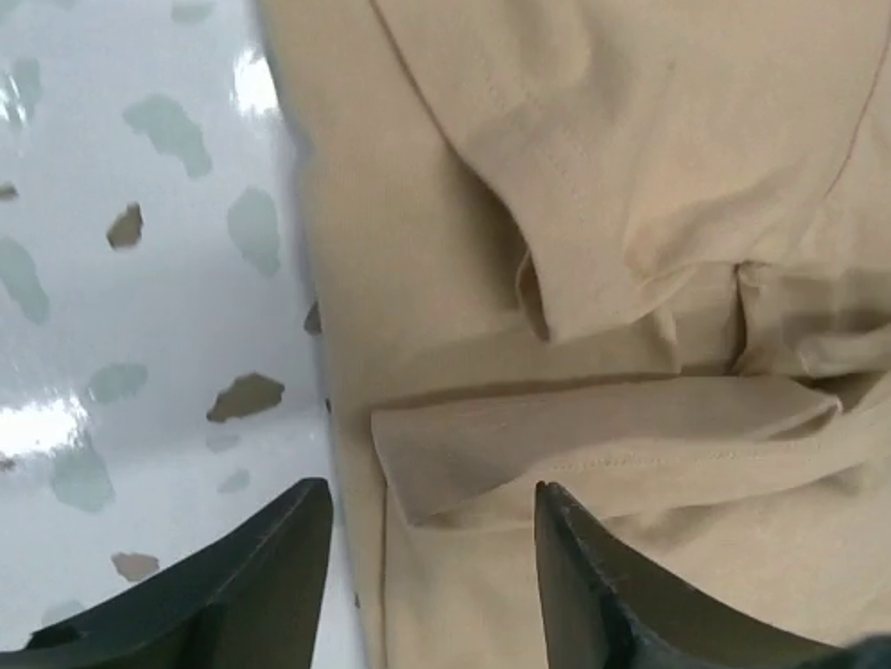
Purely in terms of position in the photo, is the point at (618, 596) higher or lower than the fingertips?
Lower.

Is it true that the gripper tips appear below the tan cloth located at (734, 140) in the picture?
Yes.

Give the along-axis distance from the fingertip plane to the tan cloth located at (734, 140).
9.9 centimetres.

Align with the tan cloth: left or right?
Right.

